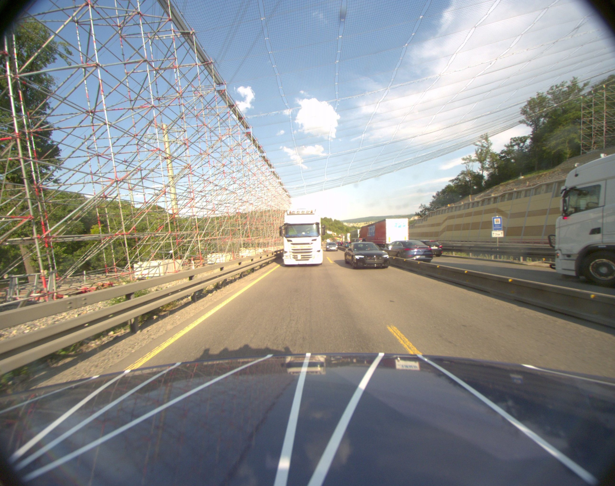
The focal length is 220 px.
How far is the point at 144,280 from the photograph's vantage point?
11.2m

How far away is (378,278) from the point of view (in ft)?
30.1

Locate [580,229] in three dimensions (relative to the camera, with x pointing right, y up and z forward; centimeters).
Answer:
(837, 48, 666)

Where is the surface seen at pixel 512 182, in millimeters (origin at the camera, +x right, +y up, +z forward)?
(71322, 22004, 75580)

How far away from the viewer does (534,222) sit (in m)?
52.3

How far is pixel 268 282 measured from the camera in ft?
29.7

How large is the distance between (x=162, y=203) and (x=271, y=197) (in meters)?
31.4

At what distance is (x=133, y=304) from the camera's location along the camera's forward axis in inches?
165

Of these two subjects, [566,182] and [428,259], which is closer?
[566,182]

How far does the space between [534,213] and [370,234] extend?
50.5 metres

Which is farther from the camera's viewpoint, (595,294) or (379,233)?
(379,233)

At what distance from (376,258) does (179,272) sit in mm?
11406

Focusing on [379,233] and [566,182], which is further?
[379,233]

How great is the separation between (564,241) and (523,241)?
66.5m

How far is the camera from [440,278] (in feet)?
26.5

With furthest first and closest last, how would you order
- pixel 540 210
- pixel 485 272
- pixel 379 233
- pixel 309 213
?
pixel 540 210 > pixel 379 233 > pixel 309 213 > pixel 485 272

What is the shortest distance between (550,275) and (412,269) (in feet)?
16.8

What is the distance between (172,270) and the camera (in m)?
12.1

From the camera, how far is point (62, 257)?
1945 cm

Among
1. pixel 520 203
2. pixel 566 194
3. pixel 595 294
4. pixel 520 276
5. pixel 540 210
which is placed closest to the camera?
pixel 595 294

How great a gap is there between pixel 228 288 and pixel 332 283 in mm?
3939

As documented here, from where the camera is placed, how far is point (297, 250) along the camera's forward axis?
1306cm

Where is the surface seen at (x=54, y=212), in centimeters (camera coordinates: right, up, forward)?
(-2249, 289, 1912)
